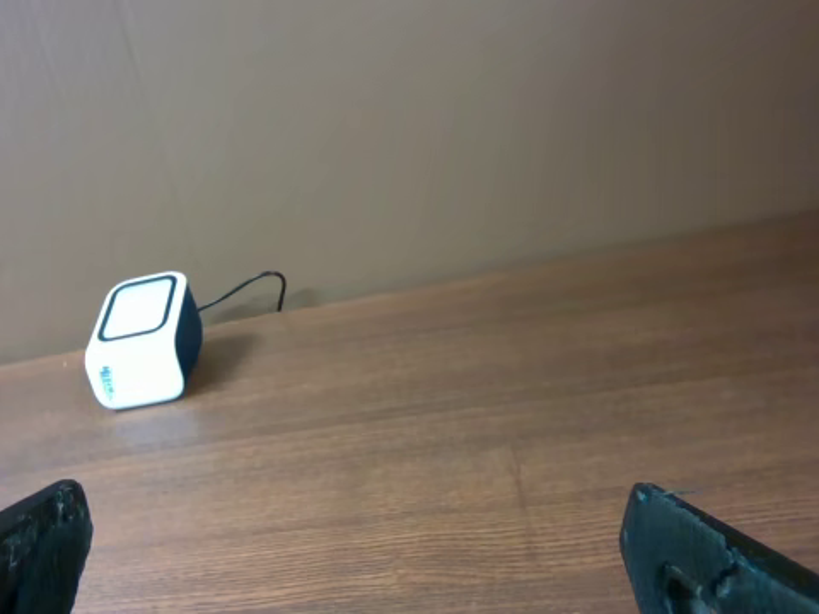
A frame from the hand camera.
Is the white barcode scanner at pixel 147,335 lost if only the right half of the frame is kept? yes
Is the white barcode scanner at pixel 147,335 more or less of a hazard to an arm working on the right side of the view than to one on the left? less
